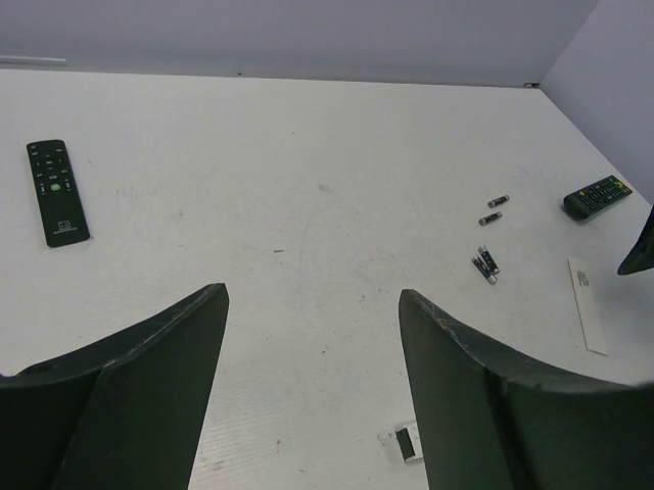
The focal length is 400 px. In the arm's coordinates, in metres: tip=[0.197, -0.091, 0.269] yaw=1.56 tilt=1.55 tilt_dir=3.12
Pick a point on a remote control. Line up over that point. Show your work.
Remote control: pixel (59, 204)
Going straight down, the gripper lands at: (248, 445)
Offset right in the image ~ -0.234 m
Offset up in the image ~ 0.223 m
Image right, in the arm's axes = (cos(yaw), sin(yaw)) = (cos(1.56), sin(1.56)) = (0.011, 1.000)
Image up, in the arm's axes = (-sin(yaw), cos(yaw)) = (-1.000, 0.011)
Move = offset right * image right + offset up * image up = -0.234 * (0.011, 1.000) + 0.223 * (-1.000, 0.011) = (-0.226, -0.232) m
Goal = tip + move = (0.197, -0.091) + (-0.226, -0.232) = (-0.029, -0.323) m
Distance to move = sqrt((-0.226)**2 + (-0.232)**2) = 0.324 m
Lined up before moving (within 0.02 m)? 0.324 >= 0.02, so no
